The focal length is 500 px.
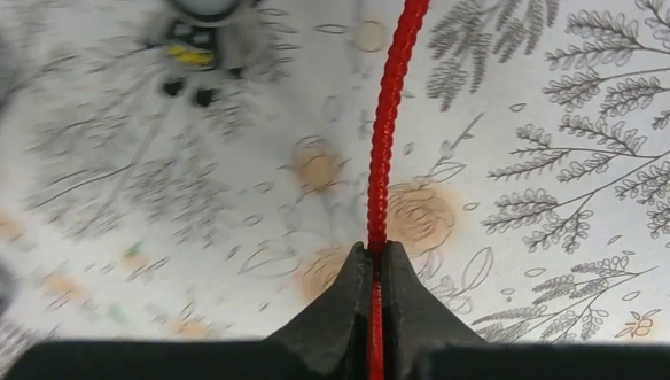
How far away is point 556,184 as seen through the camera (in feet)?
0.509

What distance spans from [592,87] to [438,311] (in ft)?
0.295

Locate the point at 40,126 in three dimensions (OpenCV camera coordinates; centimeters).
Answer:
(-10.2, -2.2, 18.2)

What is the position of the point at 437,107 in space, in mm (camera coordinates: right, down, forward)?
(32, -25, 150)

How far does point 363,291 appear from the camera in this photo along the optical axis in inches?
4.07

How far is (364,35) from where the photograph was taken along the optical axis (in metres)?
0.144

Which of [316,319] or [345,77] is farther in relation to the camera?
[345,77]

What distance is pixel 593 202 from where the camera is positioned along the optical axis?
156mm

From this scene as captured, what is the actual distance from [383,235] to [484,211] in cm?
4.7

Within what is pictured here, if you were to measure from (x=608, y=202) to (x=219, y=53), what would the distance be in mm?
130

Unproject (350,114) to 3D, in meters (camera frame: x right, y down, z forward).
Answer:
(0.005, -0.024, 0.157)

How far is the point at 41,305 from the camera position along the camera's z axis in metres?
0.232

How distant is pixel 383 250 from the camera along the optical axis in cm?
13.3

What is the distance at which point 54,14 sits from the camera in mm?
160

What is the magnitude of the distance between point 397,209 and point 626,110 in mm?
78

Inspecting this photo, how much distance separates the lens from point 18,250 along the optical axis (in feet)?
0.711

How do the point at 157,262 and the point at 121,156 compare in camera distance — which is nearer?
the point at 121,156

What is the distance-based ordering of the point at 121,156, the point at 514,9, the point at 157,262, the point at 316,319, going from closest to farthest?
the point at 316,319 < the point at 514,9 < the point at 121,156 < the point at 157,262

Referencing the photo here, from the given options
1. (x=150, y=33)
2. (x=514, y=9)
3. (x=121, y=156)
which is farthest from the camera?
(x=121, y=156)

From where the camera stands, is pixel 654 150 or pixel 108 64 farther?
pixel 108 64

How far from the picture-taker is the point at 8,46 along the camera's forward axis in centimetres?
16.9

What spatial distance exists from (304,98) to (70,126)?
8.5cm

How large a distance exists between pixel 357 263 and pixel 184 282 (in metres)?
0.111
